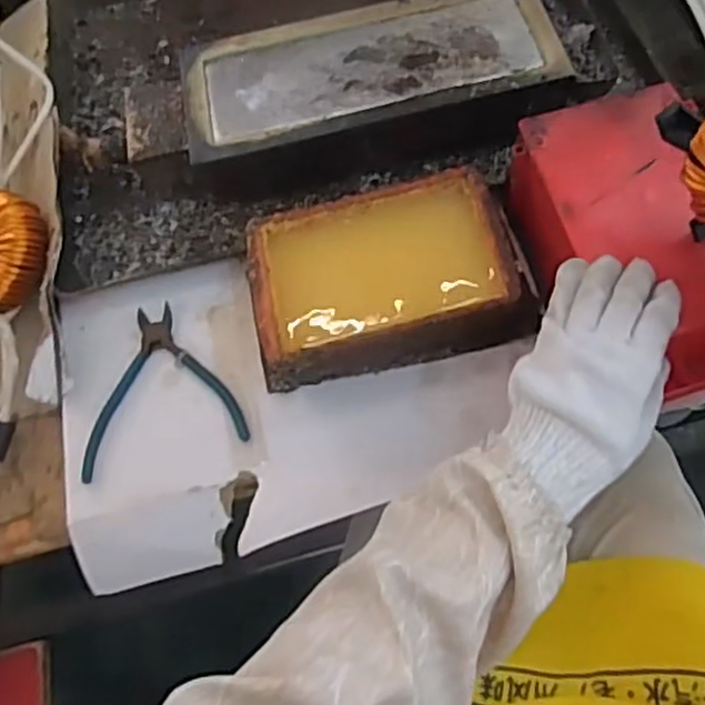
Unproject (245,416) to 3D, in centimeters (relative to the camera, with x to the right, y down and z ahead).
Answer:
(-8.2, 4.6, 61.8)

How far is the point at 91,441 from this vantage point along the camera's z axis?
631 millimetres

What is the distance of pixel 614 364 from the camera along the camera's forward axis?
429 mm

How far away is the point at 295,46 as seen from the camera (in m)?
0.66

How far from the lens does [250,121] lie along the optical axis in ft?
2.10

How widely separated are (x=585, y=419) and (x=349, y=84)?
0.37 meters

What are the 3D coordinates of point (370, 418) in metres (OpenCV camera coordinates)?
(0.017, 0.048, 0.610)

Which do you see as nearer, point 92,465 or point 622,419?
point 622,419

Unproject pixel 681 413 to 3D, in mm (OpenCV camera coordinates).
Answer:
(568, 102, 1254)

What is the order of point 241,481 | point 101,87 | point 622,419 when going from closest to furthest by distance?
1. point 622,419
2. point 241,481
3. point 101,87

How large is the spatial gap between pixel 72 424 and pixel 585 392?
41.8cm

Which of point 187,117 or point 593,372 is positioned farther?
point 187,117

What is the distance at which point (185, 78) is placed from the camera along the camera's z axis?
0.66 metres

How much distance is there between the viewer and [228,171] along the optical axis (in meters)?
0.68

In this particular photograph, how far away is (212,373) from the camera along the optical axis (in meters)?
0.64

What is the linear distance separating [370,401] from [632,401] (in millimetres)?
241

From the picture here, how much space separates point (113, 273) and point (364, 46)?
30.9 centimetres

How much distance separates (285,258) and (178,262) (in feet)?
0.37

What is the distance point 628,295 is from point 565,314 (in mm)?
43

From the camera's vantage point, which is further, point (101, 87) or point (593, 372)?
point (101, 87)

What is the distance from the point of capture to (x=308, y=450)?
1.984 ft

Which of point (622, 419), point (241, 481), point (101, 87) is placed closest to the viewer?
point (622, 419)

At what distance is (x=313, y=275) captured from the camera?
0.62 meters
